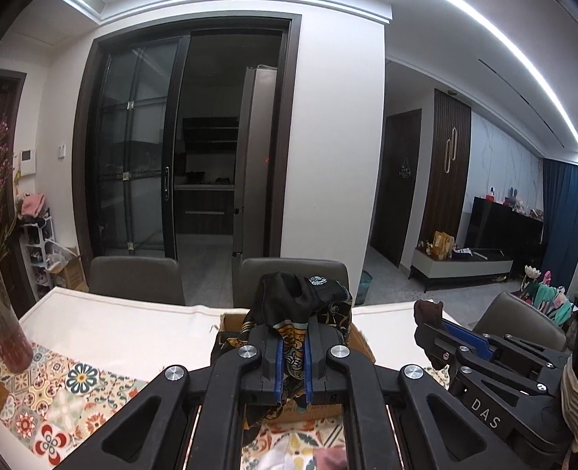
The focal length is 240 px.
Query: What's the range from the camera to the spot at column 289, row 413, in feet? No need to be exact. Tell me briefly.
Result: 1 foot.
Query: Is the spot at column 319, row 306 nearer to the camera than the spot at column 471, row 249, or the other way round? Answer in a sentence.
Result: The nearer one is the spot at column 319, row 306.
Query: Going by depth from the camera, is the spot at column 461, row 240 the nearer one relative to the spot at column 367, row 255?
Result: yes
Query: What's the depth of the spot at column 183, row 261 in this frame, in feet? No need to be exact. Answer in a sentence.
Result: I'd estimate 8 feet.
